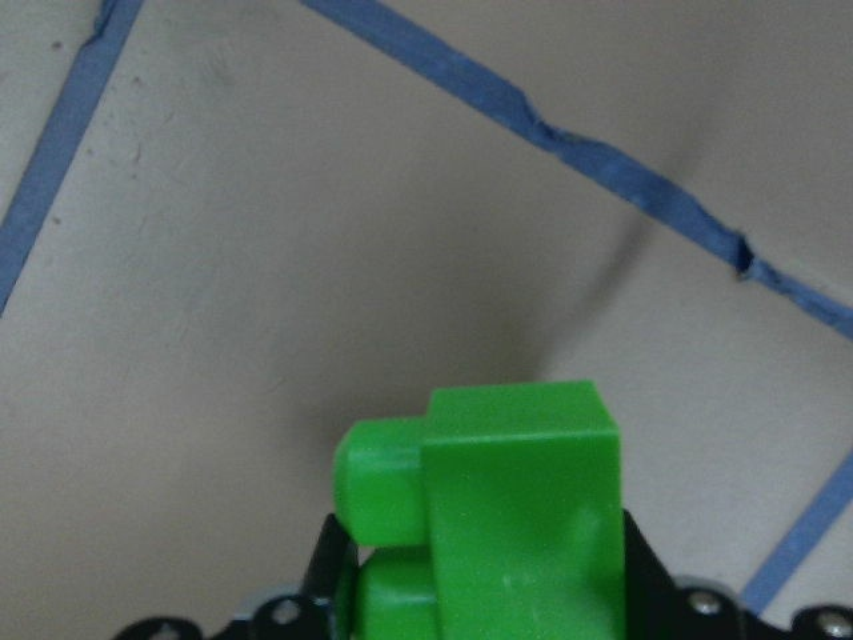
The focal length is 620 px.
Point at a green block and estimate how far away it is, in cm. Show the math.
Location: (496, 487)
Edges: (339, 516), (620, 510)
Size in the image = √((620 − 339)² + (516 − 510)²) = 281 px
True size ≈ 5.6 cm
Depth = focal length × true size / size in the image = 620 × 5.6 / 281 = 12.4 cm
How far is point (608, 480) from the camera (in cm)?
11.4
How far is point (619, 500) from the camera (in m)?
0.116
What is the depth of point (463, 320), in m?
0.172
